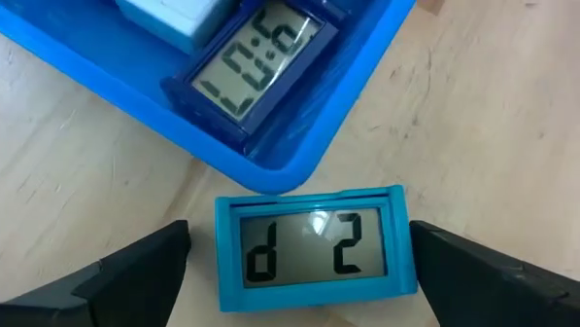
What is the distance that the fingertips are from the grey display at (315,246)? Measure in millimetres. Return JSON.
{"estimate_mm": 9}
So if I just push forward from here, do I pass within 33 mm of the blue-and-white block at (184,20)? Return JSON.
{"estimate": false}
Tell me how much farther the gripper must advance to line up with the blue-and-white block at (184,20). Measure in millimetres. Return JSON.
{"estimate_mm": 18}
